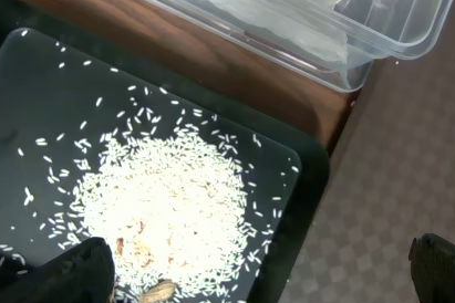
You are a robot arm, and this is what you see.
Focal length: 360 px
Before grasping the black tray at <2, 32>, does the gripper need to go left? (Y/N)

Y

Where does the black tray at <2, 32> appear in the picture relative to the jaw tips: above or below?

above

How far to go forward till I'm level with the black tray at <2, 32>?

0.197 meters

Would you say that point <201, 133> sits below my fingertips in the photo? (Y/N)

N

